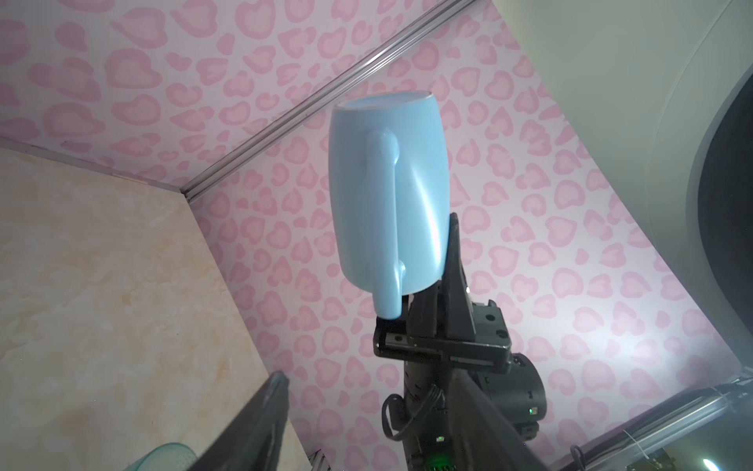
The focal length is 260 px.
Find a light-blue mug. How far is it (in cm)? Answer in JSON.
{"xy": [388, 149], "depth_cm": 12.9}
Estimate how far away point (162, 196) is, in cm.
60.8
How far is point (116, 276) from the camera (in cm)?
42.4
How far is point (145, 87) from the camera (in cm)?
45.0
